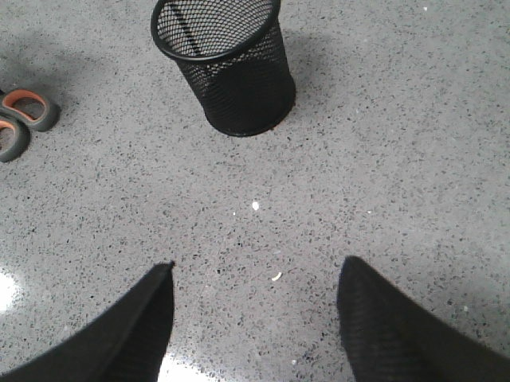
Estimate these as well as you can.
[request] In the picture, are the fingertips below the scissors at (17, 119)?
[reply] Yes
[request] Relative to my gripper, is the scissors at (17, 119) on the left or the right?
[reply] left
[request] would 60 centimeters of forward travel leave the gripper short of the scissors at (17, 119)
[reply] No
